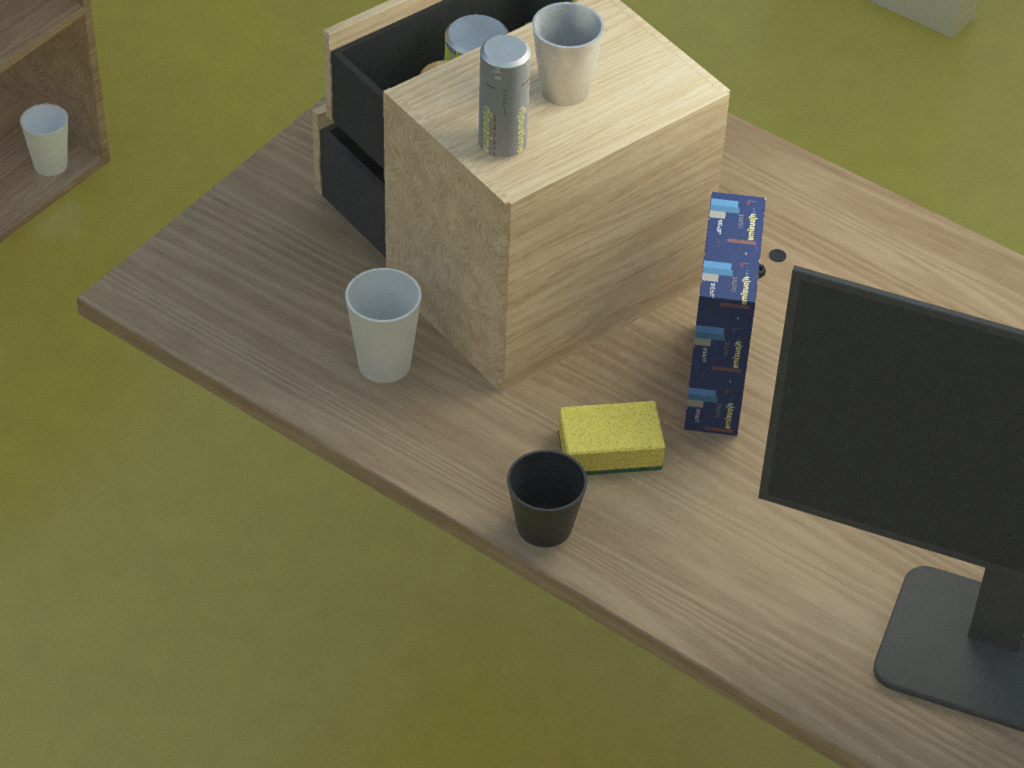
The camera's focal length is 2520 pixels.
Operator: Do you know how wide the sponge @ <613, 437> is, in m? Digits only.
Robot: 0.08
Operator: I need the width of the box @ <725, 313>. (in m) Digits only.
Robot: 0.06
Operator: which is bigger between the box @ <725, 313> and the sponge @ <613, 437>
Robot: box
